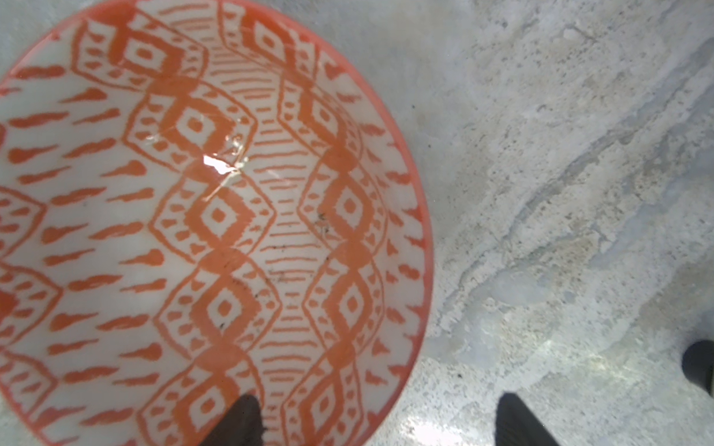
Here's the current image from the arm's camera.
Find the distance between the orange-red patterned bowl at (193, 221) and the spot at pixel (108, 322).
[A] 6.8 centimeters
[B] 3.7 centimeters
B
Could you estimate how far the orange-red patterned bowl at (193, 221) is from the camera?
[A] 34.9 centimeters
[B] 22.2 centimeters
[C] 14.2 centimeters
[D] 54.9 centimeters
C
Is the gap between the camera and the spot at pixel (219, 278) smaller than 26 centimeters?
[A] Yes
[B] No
A
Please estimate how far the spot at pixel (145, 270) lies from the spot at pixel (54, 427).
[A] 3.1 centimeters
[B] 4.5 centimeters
B
